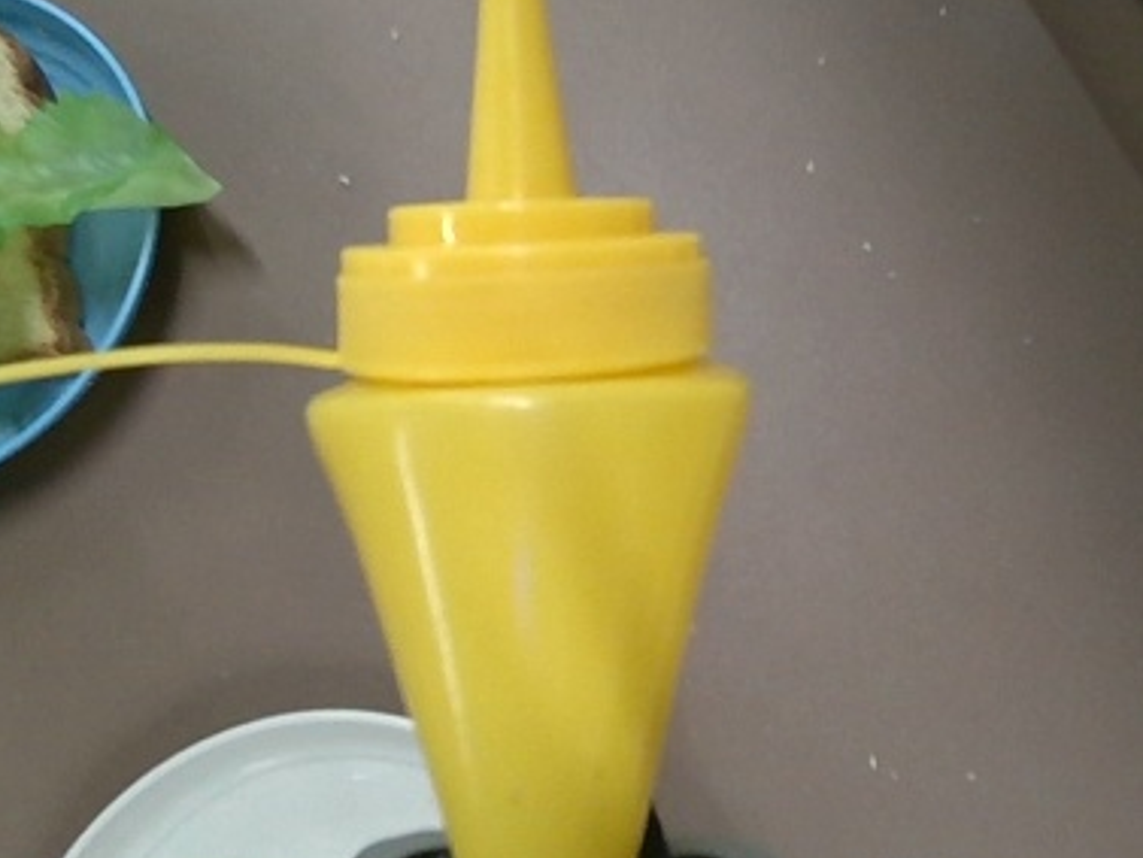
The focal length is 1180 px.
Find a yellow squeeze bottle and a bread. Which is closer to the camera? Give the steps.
Yellow squeeze bottle: pixel (532, 438), depth: about 10.7 cm
Bread: pixel (31, 304), depth: about 40.7 cm
Compare the depths: 10.7 < 40.7
Answer: yellow squeeze bottle
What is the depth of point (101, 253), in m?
0.422
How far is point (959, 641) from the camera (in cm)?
37.3
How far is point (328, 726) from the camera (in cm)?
35.8
